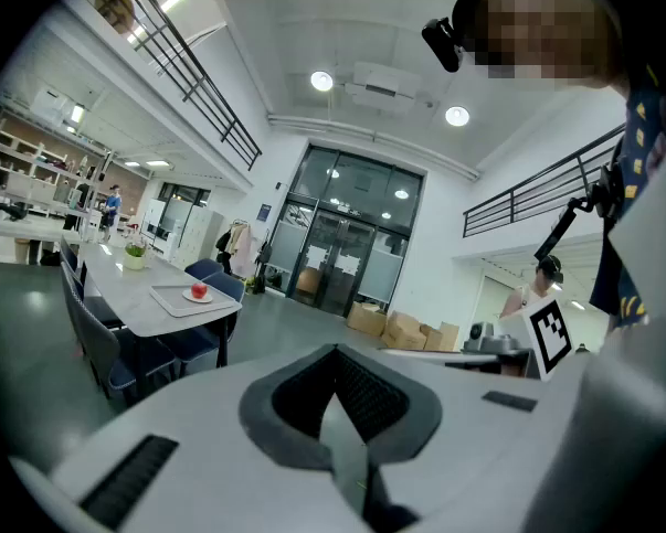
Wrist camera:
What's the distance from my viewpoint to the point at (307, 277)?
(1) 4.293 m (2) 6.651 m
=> 1
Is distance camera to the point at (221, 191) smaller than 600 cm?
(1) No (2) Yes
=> 2
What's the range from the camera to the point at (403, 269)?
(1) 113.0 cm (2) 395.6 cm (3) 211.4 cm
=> 2
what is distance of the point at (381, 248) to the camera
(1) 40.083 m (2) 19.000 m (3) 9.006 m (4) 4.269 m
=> 4
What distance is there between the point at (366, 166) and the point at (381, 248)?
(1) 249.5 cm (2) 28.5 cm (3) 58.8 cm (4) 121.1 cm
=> 1
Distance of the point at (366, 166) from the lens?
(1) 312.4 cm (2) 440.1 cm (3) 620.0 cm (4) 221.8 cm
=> 2
